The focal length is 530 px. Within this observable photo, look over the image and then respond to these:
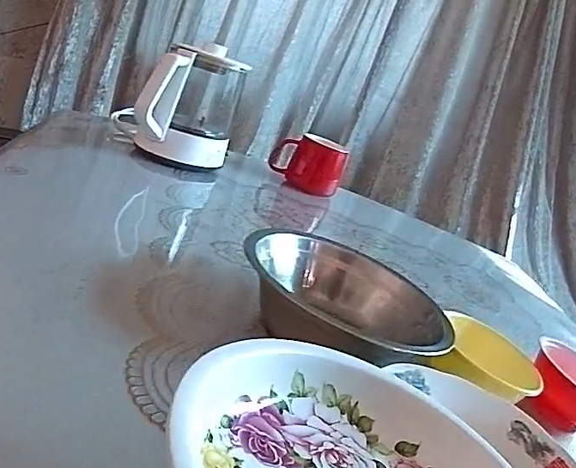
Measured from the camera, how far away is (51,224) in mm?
423

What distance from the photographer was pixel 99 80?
1821mm

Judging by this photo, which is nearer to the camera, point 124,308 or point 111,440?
point 111,440

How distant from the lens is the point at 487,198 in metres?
1.966

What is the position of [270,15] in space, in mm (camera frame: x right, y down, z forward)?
(-48, -815, 1837)

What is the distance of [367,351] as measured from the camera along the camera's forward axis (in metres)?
0.330

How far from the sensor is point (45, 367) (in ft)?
0.845

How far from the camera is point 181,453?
111mm

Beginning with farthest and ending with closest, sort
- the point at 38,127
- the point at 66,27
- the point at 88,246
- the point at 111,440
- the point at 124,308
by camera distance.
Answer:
the point at 66,27
the point at 38,127
the point at 88,246
the point at 124,308
the point at 111,440

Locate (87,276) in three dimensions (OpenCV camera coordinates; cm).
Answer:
(-14.4, 2.7, 36.3)

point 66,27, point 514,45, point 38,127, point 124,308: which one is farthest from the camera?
point 514,45

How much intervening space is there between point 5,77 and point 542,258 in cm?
225.6

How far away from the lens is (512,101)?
191.3cm

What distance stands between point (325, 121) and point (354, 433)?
6.264 feet

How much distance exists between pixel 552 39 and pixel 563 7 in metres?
0.170

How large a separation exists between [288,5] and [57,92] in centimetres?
88.6

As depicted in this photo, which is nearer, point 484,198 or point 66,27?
point 66,27

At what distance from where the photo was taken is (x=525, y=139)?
1902mm

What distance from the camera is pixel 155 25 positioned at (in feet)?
5.940

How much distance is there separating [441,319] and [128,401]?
0.261m

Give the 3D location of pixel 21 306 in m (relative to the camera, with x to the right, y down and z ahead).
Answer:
(-0.166, 0.039, 0.299)

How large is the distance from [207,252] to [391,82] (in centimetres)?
168.0

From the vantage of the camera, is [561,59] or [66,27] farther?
[561,59]
